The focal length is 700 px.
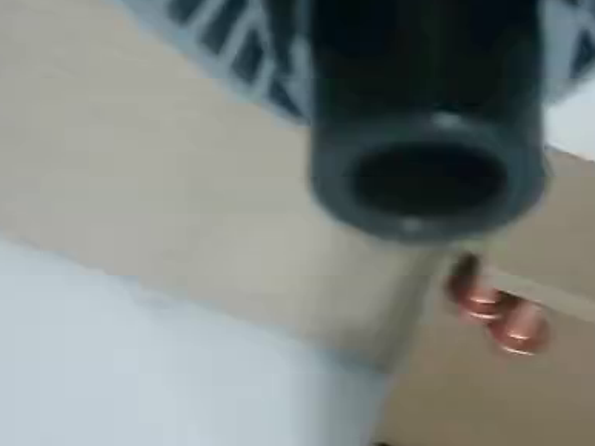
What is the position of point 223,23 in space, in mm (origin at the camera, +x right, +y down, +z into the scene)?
(-10, -28, 100)

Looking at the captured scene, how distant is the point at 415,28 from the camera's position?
3.93 inches

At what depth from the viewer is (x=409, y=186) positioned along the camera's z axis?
115 mm

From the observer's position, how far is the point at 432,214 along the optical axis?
116mm

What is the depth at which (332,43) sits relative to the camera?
0.351ft

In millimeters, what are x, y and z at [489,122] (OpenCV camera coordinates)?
(28, -15, 99)

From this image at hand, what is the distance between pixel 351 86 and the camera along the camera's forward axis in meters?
0.104

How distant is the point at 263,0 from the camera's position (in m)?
0.102

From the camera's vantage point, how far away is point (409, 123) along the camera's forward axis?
3.89 inches

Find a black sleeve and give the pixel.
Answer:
[429, 151]

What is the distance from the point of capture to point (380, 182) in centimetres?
11.5
